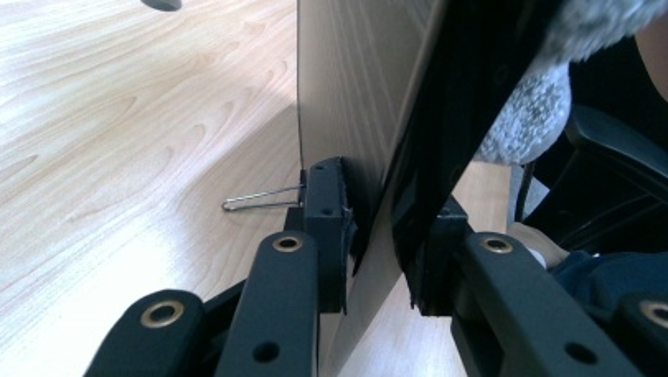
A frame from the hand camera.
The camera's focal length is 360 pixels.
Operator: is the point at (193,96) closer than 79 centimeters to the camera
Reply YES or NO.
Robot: YES
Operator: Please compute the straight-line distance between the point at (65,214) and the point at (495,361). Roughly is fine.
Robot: 29 centimeters
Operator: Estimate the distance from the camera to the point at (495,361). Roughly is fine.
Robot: 7 centimeters
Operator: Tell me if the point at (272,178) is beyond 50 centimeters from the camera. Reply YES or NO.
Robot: NO
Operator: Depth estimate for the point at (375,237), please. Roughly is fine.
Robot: 9 centimeters
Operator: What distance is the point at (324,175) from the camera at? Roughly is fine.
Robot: 11 centimeters
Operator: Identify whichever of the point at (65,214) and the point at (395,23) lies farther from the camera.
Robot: the point at (65,214)
